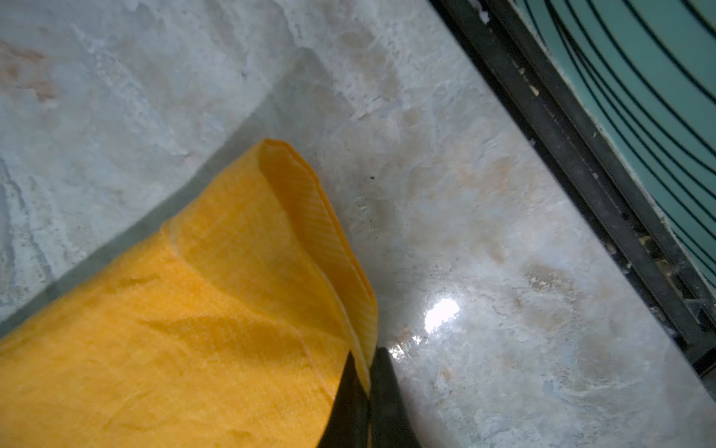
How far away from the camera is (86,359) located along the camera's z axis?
0.341 ft

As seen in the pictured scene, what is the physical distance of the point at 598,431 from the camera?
13.1 centimetres

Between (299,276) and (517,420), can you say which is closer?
(299,276)

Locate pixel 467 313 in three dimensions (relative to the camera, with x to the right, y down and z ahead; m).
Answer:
(0.050, 0.040, 0.117)

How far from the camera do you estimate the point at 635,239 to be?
118 millimetres

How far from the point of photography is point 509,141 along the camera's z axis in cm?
10.7

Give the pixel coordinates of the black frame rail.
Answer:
[580,155]

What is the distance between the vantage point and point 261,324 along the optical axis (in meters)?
0.103

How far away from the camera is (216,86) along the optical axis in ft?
0.341

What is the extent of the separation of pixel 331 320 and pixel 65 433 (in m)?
0.129

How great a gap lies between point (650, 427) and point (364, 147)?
201mm

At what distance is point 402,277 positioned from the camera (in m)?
0.114

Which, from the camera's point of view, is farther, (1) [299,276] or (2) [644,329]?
(2) [644,329]

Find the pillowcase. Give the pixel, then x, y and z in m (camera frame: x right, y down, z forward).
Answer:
(194, 330), at (-0.069, 0.042, 0.103)

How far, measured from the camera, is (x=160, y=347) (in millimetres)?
104

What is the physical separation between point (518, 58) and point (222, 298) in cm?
15.4

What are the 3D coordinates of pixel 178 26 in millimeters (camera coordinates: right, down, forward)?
(-74, -74, 101)

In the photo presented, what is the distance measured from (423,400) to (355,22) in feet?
0.528
